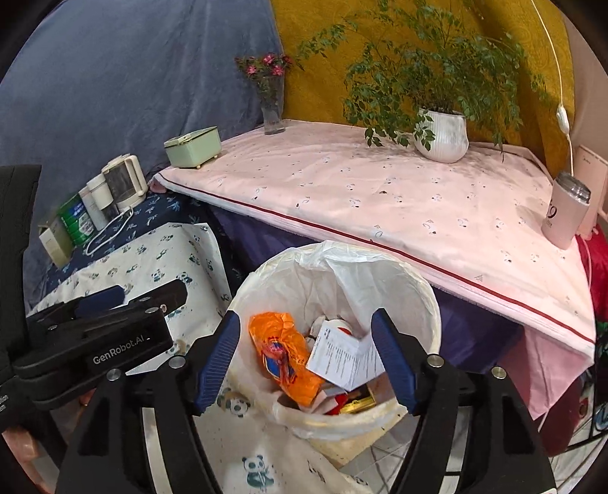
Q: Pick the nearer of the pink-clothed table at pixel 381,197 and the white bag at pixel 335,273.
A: the white bag
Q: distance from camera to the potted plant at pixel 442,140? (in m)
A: roughly 0.470 meters
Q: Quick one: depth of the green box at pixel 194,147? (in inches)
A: roughly 26.9 inches
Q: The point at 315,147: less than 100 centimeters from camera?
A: yes
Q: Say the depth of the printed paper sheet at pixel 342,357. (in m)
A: roughly 0.328 meters
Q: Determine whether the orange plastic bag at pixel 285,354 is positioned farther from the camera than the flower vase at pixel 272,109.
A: no
